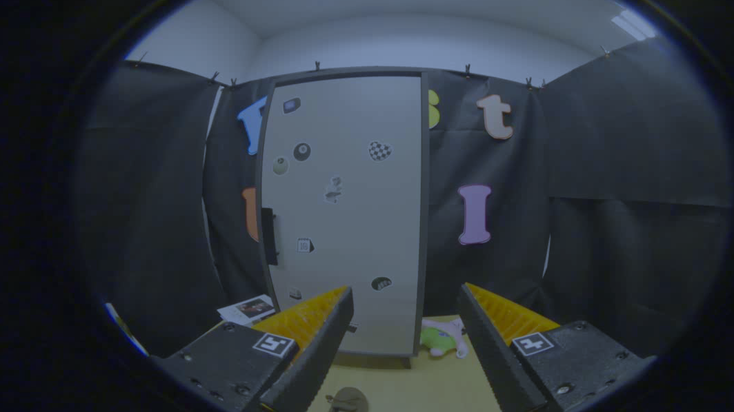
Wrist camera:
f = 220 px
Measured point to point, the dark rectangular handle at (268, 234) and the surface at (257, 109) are eighty-five centimetres apart.
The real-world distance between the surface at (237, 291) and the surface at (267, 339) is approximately one hundred twenty-three centimetres.
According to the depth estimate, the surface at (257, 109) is ninety-four centimetres from the camera.
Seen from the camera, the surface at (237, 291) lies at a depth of ninety-eight centimetres.
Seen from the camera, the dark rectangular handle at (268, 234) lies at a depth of forty-nine centimetres.
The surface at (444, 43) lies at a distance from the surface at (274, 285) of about one hundred fifty-one centimetres.
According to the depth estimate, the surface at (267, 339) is seven centimetres from the camera.
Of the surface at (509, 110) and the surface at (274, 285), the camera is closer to the surface at (274, 285).
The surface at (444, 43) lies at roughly eighty-seven centimetres from the camera.
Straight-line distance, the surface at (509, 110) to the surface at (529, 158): twenty-nine centimetres.
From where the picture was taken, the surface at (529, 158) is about eighty-three centimetres away.
